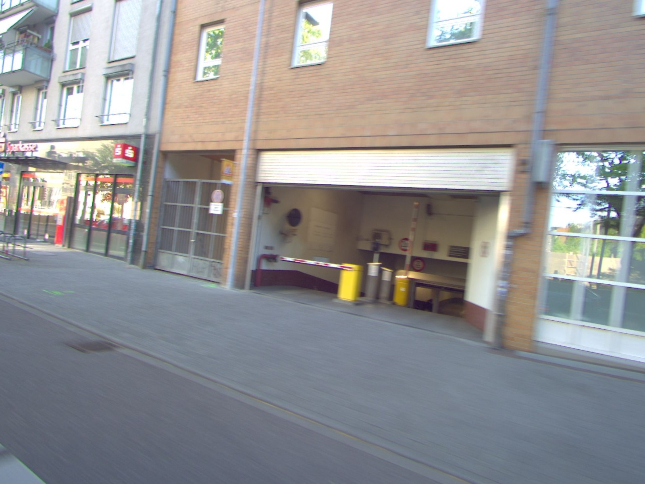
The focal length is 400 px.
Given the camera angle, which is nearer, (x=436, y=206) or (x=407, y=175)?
(x=407, y=175)

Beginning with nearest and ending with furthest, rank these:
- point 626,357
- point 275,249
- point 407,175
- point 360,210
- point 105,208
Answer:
point 626,357 → point 407,175 → point 275,249 → point 105,208 → point 360,210

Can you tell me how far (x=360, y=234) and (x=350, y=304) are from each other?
772cm

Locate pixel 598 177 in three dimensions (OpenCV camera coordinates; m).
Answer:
(5.16, -1.16, 7.25)

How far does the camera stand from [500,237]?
8041 millimetres

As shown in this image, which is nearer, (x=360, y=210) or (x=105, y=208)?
(x=105, y=208)

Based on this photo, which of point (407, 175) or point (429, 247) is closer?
point (407, 175)

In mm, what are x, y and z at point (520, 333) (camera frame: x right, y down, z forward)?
(3834, 1702, 7498)

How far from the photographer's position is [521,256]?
24.9 feet

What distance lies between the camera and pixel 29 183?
733 inches

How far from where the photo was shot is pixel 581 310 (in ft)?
23.7

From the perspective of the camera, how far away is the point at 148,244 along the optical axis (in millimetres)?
13674

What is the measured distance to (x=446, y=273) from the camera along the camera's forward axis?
2074 cm

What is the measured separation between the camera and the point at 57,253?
14206 mm

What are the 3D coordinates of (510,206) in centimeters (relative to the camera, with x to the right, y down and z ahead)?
(373, -68, 775)

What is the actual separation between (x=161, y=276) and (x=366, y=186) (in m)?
7.01

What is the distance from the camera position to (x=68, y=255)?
14323mm

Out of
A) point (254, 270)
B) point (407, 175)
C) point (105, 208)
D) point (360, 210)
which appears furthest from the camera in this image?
point (360, 210)

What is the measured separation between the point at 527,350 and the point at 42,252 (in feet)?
49.5

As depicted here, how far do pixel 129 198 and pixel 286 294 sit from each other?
794cm

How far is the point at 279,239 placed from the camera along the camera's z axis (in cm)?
1333

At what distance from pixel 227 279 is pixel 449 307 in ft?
104

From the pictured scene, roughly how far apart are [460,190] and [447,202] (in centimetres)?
795
